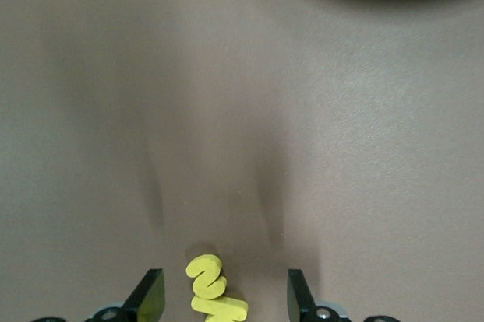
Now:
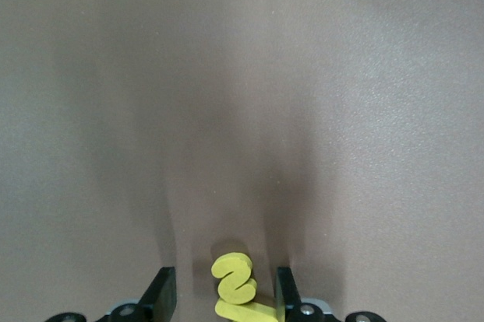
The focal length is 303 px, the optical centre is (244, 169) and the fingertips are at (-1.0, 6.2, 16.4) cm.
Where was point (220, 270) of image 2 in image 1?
[194, 270]
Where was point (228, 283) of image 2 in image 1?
[201, 281]
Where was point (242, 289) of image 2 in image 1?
[213, 286]
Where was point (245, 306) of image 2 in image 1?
[217, 300]
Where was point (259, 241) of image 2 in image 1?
[226, 243]
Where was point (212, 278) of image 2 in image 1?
[187, 277]
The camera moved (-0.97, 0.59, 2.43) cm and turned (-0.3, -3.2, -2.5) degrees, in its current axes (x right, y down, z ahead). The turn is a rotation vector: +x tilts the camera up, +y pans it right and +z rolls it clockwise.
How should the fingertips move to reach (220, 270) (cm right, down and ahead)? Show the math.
Match in image 1: (194, 270)
Lens distortion: small
Without the rotation = (194, 270) rotated by (0.3, 3.2, 2.5) degrees = (207, 266)
Disparity in x = 207 − 220 = -13 px
Pixels from centre = 207 − 244 = -37 px
Depth = (focal length × move right − pixels from centre × move ahead) ÷ disparity = (303 × (-0.97) − (-37) × 2.43) ÷ (-13) = (-293.91 − (-89.91)) ÷ (-13) = -204 ÷ (-13) = 15.7 cm
Right of the camera = (x − centre x) × depth ÷ focal length = (220 − 244) × 15.7 ÷ 303 = -1.2 cm
Down from the camera = (y − centre y) × depth ÷ focal length = (270 − 169) × 15.7 ÷ 303 = 5.2 cm
Offset = (right, down, depth) − fingertips = (-1.2, 5.2, 15.7) − (-1.0, 6.2, 16.4) = (-0.2, -1.0, -0.7) cm
Is that point where the fingertips would close? maybe
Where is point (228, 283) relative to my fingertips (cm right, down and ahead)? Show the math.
Match in image 1: (201, 281)
Lens distortion: small
Without the rotation = (201, 281) rotated by (0.3, 3.2, 2.5) degrees = (213, 277)
Disparity in x = 213 − 228 = -15 px
Pixels from centre = 213 − 244 = -31 px
Depth = (focal length × move right − pixels from centre × move ahead) ÷ disparity = (303 × (-0.97) − (-31) × 2.43) ÷ (-15) = (-293.91 − (-75.33)) ÷ (-15) = -218.58 ÷ (-15) = 14.6 cm
Right of the camera = (x − centre x) × depth ÷ focal length = (228 − 244) × 14.6 ÷ 303 = -0.8 cm
Down from the camera = (y − centre y) × depth ÷ focal length = (283 − 169) × 14.6 ÷ 303 = 5.5 cm
Offset = (right, down, depth) − fingertips = (-0.8, 5.5, 14.6) − (-1.0, 6.2, 16.4) = (0.2, -0.7, -1.8) cm
Is that point where the fingertips would close? yes
